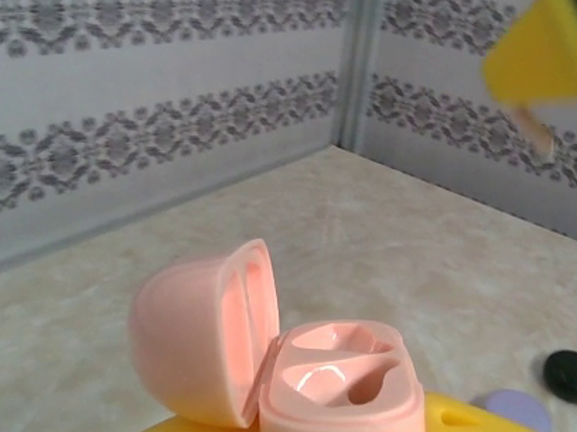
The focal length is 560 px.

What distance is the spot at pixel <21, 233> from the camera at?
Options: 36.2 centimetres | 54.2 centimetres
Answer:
54.2 centimetres
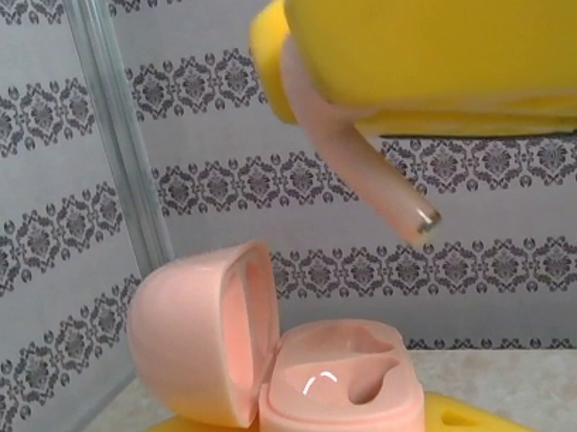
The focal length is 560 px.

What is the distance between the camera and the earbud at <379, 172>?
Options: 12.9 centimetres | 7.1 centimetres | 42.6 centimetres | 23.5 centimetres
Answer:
7.1 centimetres
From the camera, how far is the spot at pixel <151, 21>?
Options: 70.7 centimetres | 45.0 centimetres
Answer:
70.7 centimetres
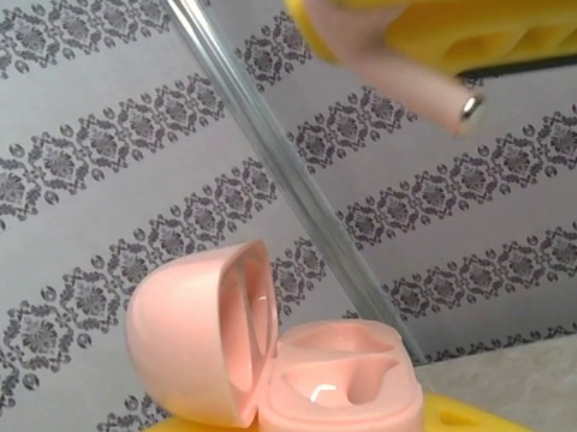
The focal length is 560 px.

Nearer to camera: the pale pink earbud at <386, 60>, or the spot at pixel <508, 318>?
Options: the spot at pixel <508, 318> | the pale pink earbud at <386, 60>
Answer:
the pale pink earbud at <386, 60>
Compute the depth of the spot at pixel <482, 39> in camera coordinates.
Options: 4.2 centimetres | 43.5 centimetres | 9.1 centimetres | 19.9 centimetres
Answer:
9.1 centimetres
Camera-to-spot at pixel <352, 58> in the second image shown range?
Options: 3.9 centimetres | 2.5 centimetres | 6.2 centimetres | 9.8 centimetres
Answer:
6.2 centimetres
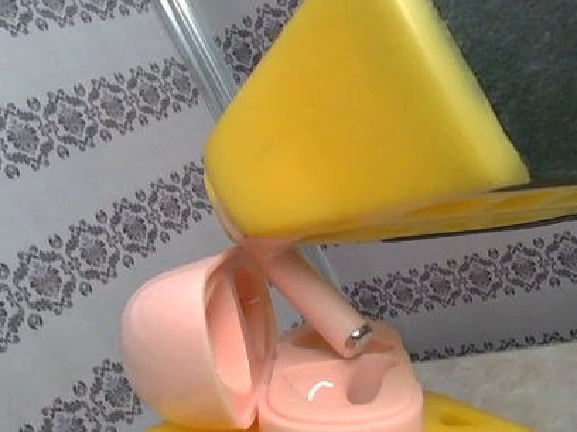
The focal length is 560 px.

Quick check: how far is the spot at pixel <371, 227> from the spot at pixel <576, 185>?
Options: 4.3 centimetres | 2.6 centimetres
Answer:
2.6 centimetres
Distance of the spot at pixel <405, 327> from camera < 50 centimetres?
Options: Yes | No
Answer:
No
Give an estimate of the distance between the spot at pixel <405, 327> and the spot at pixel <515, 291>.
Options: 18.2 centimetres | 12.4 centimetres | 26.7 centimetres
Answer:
18.2 centimetres
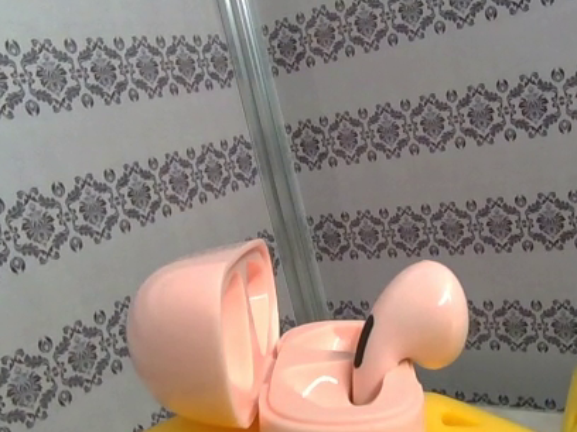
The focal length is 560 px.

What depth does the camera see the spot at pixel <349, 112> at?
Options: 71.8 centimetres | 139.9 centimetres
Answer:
71.8 centimetres
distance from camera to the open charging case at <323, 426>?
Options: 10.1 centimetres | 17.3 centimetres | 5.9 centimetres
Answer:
5.9 centimetres
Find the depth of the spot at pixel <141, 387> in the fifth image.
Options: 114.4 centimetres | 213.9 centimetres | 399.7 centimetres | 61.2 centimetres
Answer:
61.2 centimetres
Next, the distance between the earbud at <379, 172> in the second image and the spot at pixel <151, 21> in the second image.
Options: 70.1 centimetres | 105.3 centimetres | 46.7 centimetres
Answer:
70.1 centimetres
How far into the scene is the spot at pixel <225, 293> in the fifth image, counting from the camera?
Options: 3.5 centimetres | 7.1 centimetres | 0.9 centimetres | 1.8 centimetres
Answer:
7.1 centimetres
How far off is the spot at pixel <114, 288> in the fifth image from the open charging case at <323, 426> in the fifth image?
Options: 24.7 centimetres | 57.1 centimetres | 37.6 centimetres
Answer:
57.1 centimetres
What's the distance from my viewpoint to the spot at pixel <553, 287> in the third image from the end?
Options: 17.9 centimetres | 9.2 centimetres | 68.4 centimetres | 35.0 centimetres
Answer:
68.4 centimetres
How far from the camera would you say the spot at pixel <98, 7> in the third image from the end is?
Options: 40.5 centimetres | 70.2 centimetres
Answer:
70.2 centimetres
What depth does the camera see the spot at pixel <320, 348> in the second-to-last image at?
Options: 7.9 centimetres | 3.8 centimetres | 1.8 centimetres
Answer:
7.9 centimetres
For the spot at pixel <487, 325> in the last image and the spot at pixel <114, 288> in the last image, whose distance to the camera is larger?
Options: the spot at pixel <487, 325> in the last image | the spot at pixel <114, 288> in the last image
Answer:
the spot at pixel <487, 325> in the last image
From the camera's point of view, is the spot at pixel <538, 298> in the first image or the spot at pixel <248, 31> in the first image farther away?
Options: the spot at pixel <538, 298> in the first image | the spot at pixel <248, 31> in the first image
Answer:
the spot at pixel <248, 31> in the first image
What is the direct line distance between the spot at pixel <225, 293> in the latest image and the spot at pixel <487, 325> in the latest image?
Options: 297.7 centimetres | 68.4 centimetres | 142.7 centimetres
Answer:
68.4 centimetres
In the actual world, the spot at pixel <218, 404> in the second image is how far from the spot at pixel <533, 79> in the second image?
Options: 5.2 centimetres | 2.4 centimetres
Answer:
5.2 centimetres
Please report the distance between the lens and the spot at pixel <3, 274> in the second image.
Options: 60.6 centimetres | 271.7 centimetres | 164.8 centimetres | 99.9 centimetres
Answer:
60.6 centimetres
